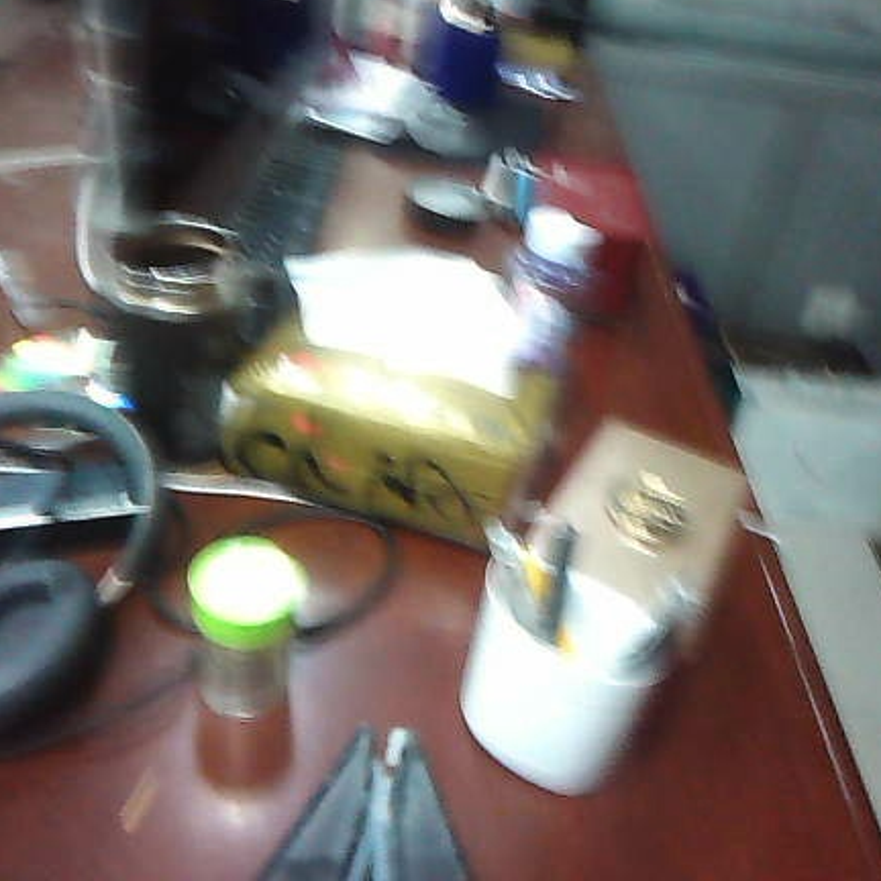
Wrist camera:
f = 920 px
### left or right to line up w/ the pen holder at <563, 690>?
Right

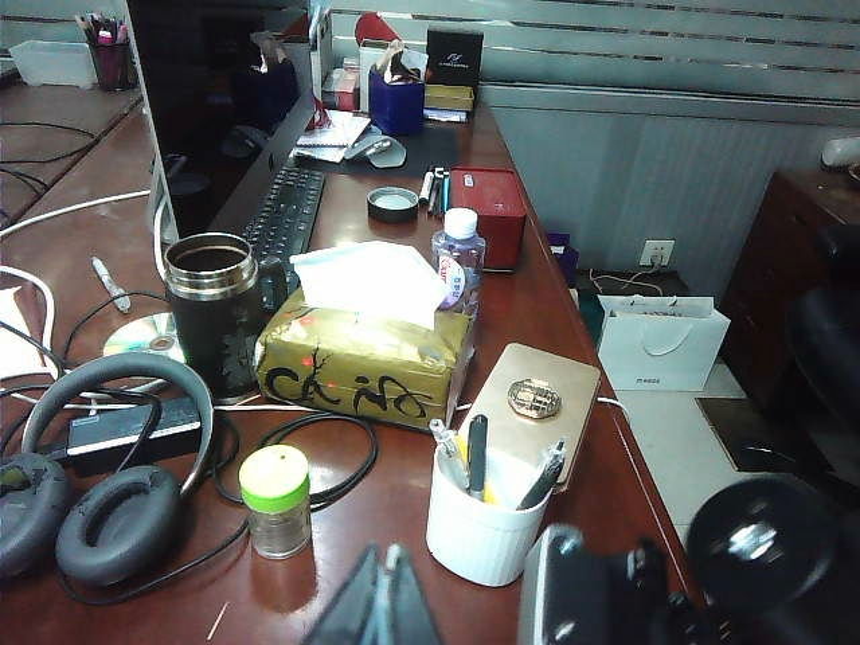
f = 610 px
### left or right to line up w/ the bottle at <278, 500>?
Left

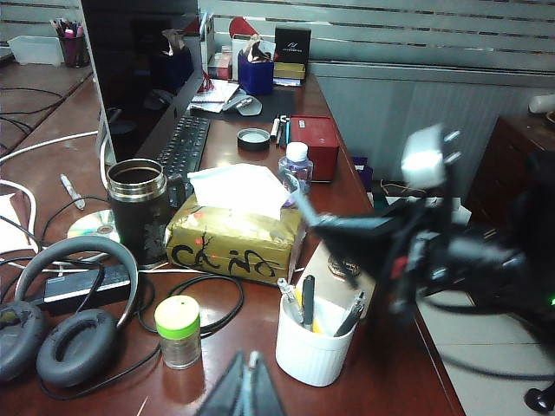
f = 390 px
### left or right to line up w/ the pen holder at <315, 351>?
Right

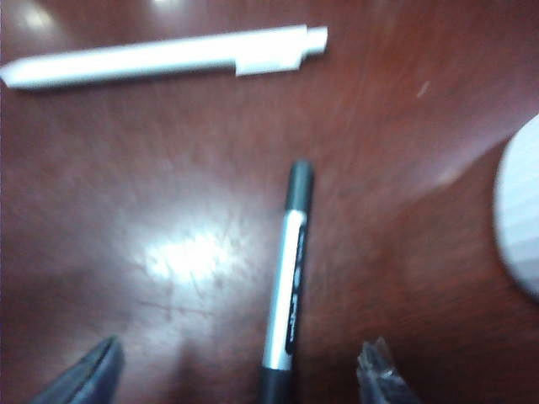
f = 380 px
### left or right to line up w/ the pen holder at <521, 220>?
Right

